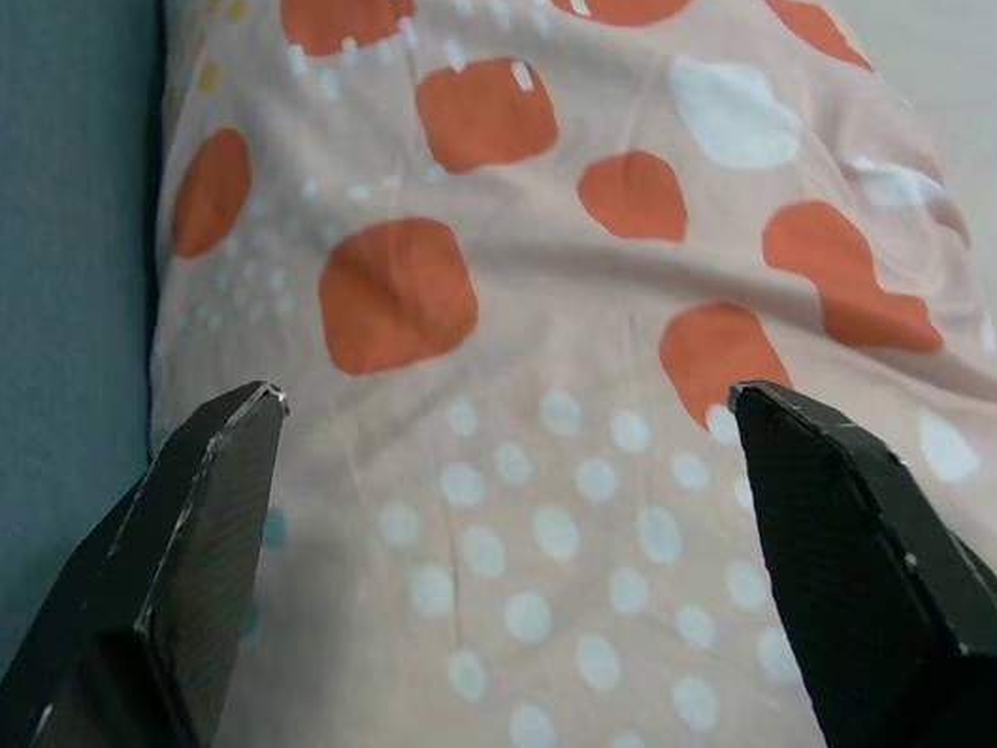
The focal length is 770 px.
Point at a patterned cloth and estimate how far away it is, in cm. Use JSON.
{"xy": [538, 166], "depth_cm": 28.8}
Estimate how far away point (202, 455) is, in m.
0.085
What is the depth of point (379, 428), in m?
0.249
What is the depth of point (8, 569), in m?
0.201
